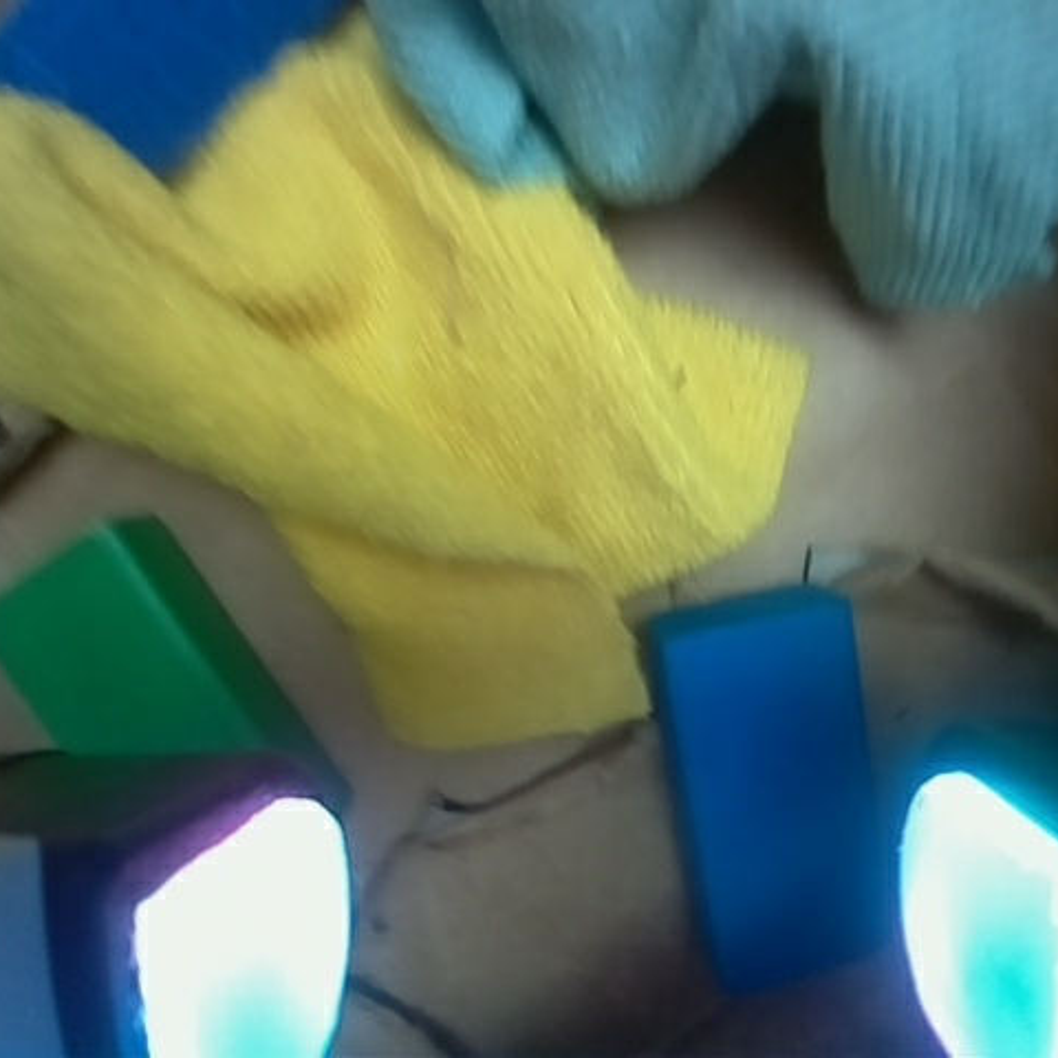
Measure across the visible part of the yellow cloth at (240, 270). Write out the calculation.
Actual size ≈ 10.4 cm
Edges: (14, 97), (652, 584)
Size in pixels = sqrt((652 - 14)^2 + (584 - 97)^2) = 803 px
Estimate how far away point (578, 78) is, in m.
0.083
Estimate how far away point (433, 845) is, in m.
0.129
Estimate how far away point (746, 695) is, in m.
0.107
